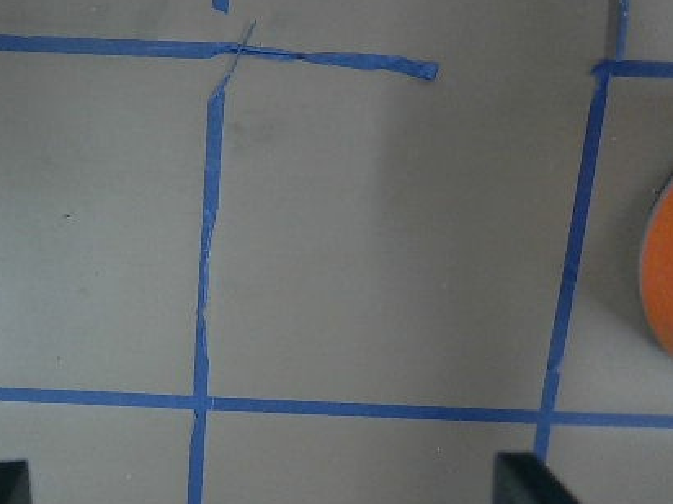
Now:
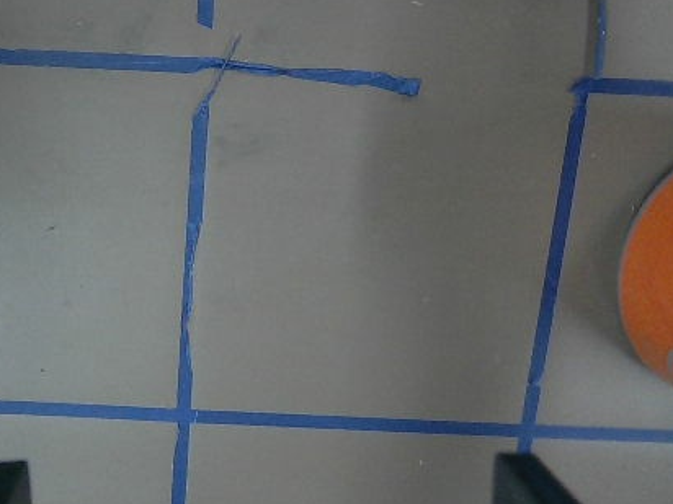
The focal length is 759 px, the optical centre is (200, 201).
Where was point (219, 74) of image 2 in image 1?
[235, 59]
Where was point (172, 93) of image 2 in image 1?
[187, 79]
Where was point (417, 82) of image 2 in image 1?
[435, 66]
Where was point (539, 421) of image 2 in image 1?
[558, 408]
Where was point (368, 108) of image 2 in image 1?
[385, 93]
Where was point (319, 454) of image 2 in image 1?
[336, 441]
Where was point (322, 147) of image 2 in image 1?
[339, 133]
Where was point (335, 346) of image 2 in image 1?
[352, 333]
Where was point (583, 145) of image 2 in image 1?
[604, 129]
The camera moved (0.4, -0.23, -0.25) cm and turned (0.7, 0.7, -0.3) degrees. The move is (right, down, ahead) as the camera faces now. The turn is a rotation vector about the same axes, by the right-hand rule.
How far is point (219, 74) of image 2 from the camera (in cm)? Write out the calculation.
Match in image 1: (235, 59)
Lens distortion: small
Corrected for the turn = (235, 59) rotated by (-0.7, -0.7, 0.3) degrees = (226, 69)
Shift in x = 226 - 219 = 7 px, too small to triangulate
Depth by eye ~ 46.8 cm
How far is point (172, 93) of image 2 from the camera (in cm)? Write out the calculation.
Match in image 1: (187, 79)
Lens distortion: small
Corrected for the turn = (187, 79) rotated by (-0.7, -0.7, 0.3) degrees = (178, 88)
Shift in x = 178 - 172 = 6 px, too small to triangulate
Depth by eye ~ 47.0 cm
